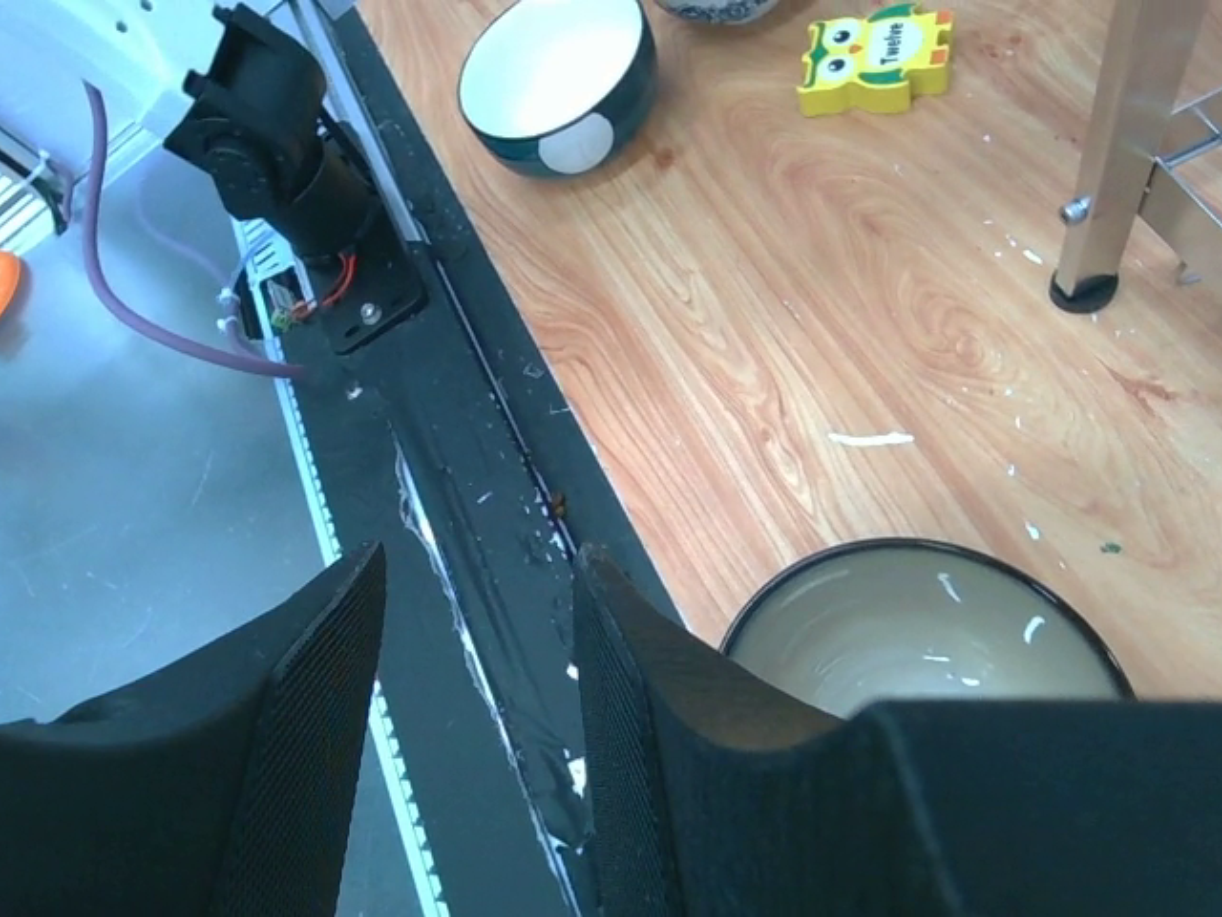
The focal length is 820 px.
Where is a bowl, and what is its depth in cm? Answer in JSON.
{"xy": [560, 71], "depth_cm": 46.3}
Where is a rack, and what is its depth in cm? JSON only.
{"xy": [1156, 142], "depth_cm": 25.9}
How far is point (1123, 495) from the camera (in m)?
0.306
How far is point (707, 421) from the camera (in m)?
0.394
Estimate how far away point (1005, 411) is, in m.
0.336
